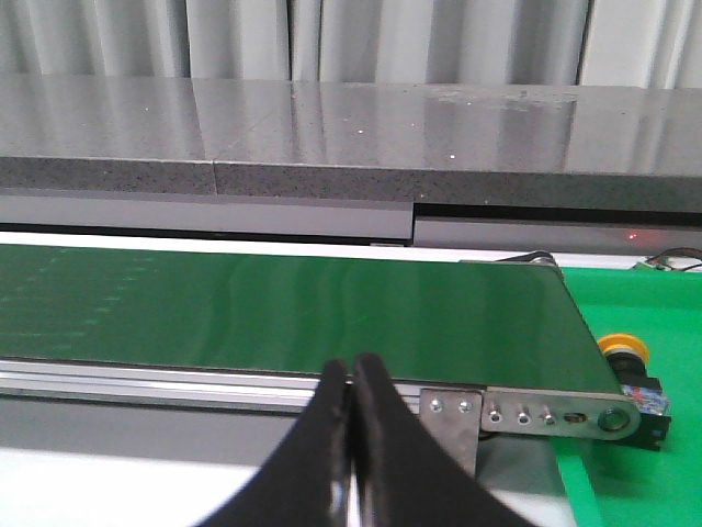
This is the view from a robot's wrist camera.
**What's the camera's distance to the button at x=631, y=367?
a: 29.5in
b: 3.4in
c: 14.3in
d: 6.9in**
c

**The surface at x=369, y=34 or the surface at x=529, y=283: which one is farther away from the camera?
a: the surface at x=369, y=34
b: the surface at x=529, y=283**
a

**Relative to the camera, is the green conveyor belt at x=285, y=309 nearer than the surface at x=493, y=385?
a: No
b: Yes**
a

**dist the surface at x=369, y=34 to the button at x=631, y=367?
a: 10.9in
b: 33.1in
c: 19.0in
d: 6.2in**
b

